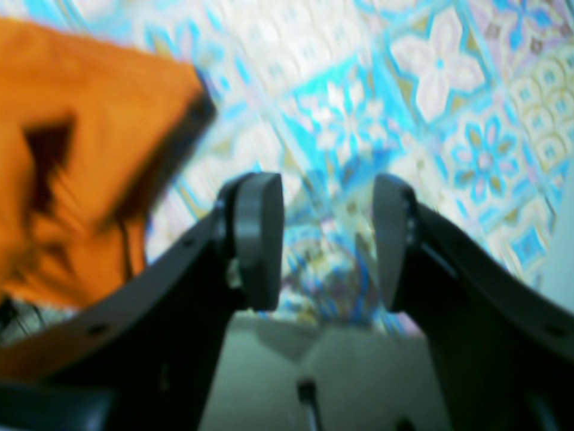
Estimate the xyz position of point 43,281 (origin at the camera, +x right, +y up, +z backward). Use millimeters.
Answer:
(-152, -41, -222)

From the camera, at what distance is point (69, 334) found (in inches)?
2.27

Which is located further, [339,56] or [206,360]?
[339,56]

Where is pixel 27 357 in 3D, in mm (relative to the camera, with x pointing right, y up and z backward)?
(-38, -21, -52)

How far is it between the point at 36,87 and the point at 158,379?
0.730ft

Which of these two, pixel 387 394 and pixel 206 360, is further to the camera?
pixel 387 394

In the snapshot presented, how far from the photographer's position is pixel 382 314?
25.7 cm

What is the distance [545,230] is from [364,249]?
0.581 feet

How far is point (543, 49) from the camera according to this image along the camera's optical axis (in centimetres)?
26.5

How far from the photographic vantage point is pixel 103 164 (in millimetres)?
197

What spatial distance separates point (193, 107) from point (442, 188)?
20.2cm

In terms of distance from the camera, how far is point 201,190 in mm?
236

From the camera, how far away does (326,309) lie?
0.822ft

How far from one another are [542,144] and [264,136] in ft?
0.810

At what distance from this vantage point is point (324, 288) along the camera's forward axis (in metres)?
0.250

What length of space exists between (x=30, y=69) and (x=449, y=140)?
0.963 ft

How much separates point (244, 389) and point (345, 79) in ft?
3.200

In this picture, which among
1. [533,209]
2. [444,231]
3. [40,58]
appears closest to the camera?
[444,231]

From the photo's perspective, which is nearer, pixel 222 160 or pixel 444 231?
pixel 444 231

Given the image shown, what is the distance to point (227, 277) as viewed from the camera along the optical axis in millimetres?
93

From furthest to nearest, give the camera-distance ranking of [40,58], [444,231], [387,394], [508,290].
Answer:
1. [387,394]
2. [40,58]
3. [444,231]
4. [508,290]

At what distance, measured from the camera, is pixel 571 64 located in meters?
0.270

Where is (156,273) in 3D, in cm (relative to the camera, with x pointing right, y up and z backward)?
(-2.8, -1.3, -7.5)
